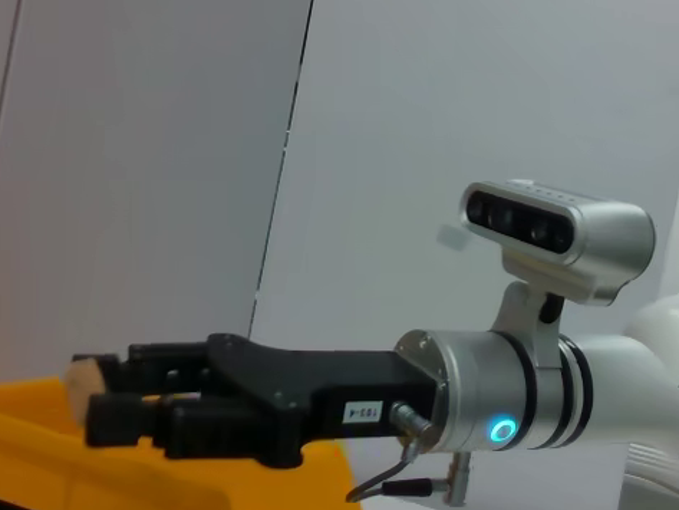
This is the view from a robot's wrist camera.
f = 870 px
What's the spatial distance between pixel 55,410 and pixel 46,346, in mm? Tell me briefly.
The direct distance between pixel 55,410 and pixel 46,346 works out to 107 mm.
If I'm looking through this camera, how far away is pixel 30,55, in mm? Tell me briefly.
The estimated depth of pixel 30,55 from the camera is 583 mm.
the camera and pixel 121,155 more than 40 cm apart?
Yes
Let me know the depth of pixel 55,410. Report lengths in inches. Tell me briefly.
The depth of pixel 55,410 is 21.7 in.
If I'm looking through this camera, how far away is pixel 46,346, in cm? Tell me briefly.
In camera coordinates, pixel 46,346 has a depth of 64.8 cm.
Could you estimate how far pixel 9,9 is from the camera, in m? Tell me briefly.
In this image, the depth of pixel 9,9 is roughly 0.559 m.
